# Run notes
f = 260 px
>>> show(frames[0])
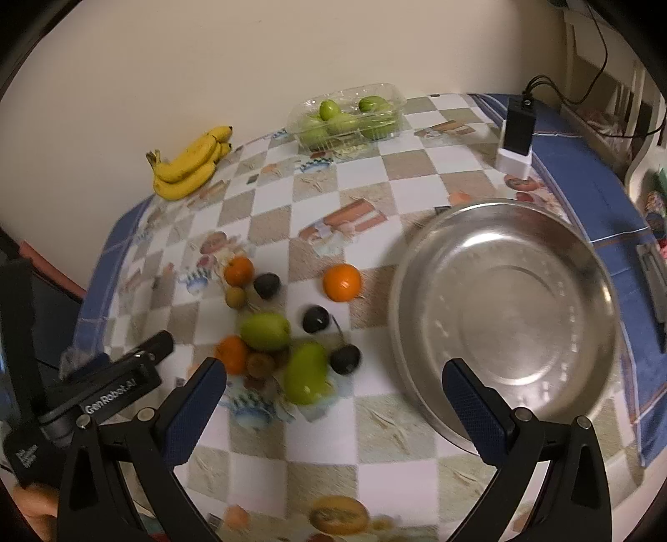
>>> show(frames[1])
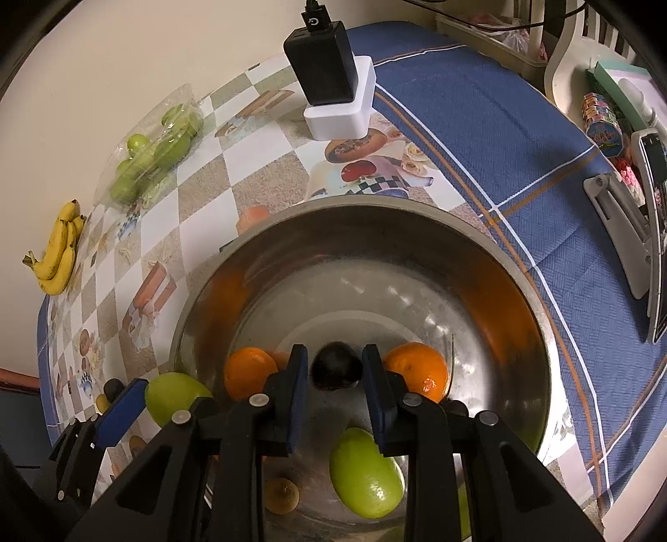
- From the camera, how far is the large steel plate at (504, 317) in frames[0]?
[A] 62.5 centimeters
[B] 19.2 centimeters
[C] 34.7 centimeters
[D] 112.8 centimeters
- [B]
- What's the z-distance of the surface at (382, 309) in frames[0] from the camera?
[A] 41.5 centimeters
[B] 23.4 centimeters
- [B]
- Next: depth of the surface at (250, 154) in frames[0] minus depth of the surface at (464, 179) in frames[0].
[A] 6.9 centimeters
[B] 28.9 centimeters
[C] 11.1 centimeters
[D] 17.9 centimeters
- [D]
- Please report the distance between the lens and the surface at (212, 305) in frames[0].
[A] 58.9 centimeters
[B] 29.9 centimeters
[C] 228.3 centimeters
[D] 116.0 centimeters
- [B]
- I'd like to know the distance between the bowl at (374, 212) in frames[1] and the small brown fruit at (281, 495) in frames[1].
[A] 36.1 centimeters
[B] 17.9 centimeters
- [B]
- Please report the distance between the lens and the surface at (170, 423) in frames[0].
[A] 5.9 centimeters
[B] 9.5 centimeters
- [A]
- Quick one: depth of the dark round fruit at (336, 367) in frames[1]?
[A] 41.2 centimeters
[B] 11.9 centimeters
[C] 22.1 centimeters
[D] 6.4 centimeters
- [B]
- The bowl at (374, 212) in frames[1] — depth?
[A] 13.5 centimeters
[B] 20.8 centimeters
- [A]
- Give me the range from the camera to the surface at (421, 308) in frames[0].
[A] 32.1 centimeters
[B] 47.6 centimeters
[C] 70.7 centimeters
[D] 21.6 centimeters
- [D]
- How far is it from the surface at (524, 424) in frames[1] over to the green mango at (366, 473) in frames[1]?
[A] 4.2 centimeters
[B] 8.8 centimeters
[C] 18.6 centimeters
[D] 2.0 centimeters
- [B]
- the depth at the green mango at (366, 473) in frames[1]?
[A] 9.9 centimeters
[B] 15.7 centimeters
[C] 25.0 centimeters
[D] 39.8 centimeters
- [A]
